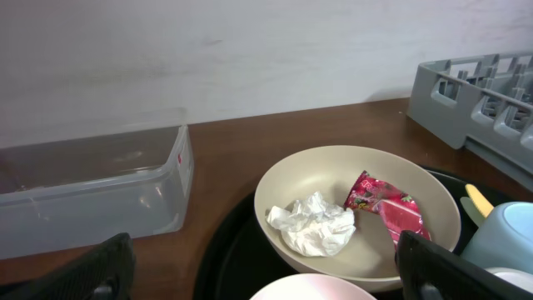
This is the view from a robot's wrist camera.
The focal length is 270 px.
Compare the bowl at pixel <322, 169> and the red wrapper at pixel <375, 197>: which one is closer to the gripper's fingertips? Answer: The red wrapper
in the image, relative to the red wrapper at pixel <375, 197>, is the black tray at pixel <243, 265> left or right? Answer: Left
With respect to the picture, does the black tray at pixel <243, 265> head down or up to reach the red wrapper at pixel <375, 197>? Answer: Up
